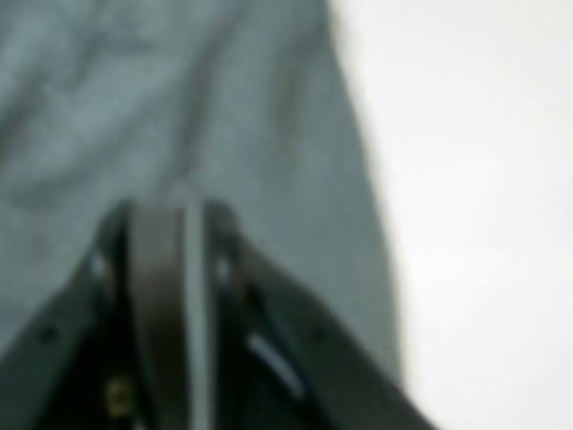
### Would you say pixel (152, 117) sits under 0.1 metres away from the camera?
no

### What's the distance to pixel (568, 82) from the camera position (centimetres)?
The depth is 24.3 centimetres.

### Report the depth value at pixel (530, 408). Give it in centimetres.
Depth: 20.7 centimetres.

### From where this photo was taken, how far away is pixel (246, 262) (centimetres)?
The depth is 9.7 centimetres.

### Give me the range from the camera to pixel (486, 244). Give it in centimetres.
Maybe 22.1 centimetres.

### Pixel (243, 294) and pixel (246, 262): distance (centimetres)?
About 0.6 centimetres, straight-line.

